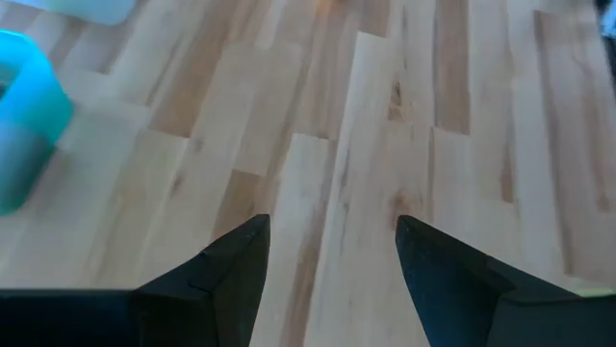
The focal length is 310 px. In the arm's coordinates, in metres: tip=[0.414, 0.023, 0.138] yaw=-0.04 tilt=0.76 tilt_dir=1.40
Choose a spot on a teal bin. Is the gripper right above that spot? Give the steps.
Teal bin: at (35, 102)
Going straight down, the gripper lands at: (300, 275)
Offset right in the image ≈ -0.198 m
Offset up in the image ≈ 0.111 m
Image right, in the arm's axes = (cos(yaw), sin(yaw)) = (cos(-0.04), sin(-0.04)) = (0.999, -0.040)
Image up, in the arm's axes = (-sin(yaw), cos(yaw)) = (0.040, 0.999)
Move = offset right × image right + offset up × image up = -0.198 × (0.999, -0.040) + 0.111 × (0.040, 0.999) = (-0.193, 0.119) m
Target = tip + move = (0.414, 0.023) + (-0.193, 0.119) = (0.221, 0.142) m
Length of the move = √((-0.193)² + 0.119²) = 0.227 m
Lined up (within 0.02 m)? 0.227 ≥ 0.02, so no
